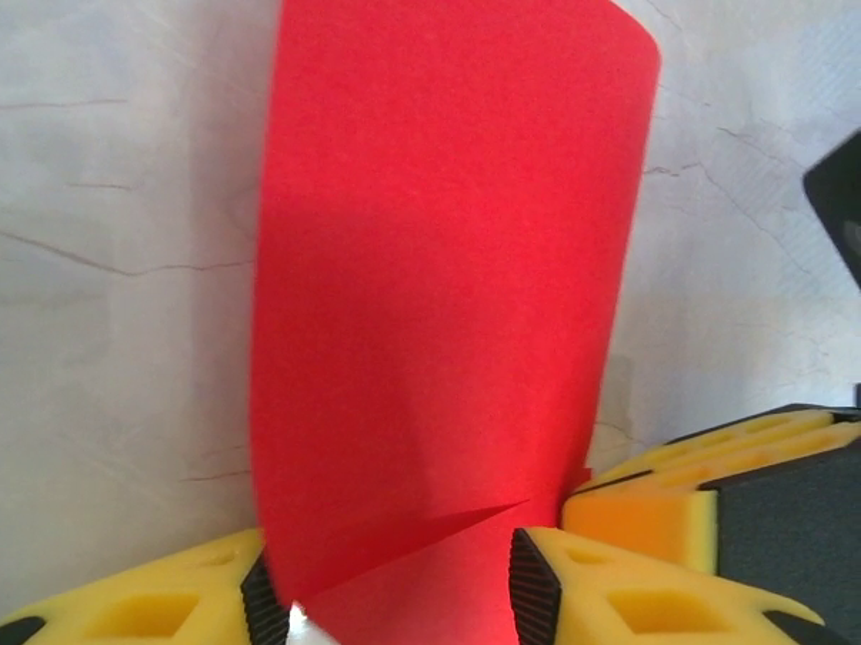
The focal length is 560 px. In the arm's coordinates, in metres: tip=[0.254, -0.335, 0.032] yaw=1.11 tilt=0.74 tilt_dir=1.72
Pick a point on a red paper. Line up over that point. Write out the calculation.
Red paper: at (456, 141)
Spot straight below the gripper: (370, 539)
Offset right in the picture ~ 0.018 m
Offset up in the picture ~ 0.072 m
Picture right, in the arm's axes = (cos(yaw), sin(yaw)) = (cos(1.11), sin(1.11)) = (0.445, 0.896)
Picture up, in the arm's axes = (-sin(yaw), cos(yaw)) = (-0.896, 0.445)
Move = offset right * picture right + offset up * picture up = 0.018 * (0.445, 0.896) + 0.072 * (-0.896, 0.445) = (-0.057, 0.048) m
Target = tip + move = (0.254, -0.335) + (-0.057, 0.048) = (0.197, -0.287) m
Length of the move = sqrt((-0.057)**2 + 0.048**2) = 0.075 m
Lined up before the move (within 0.02 m)? 0.075 >= 0.02, so no
